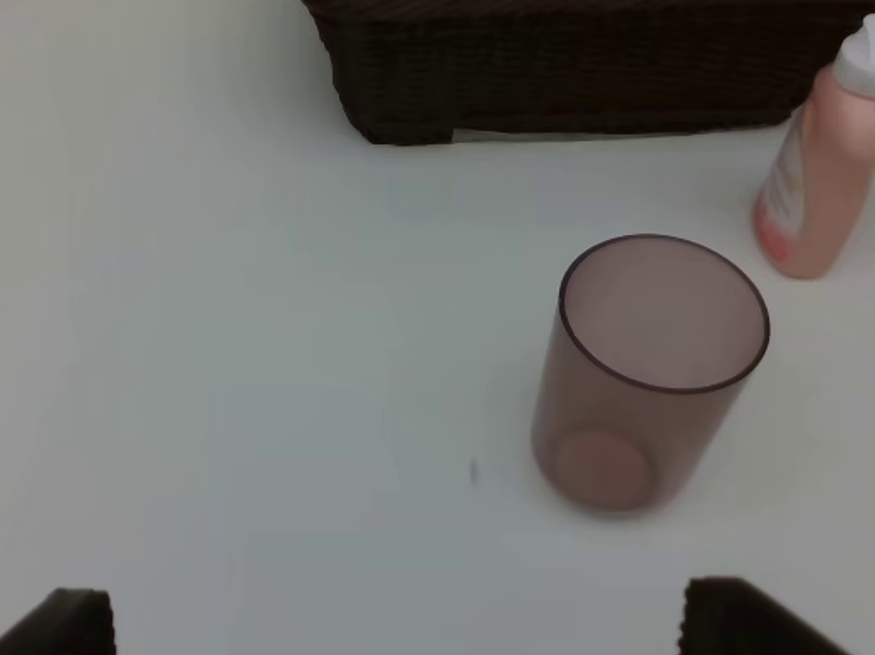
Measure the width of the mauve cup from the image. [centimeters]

Best guess: 6.3 cm.

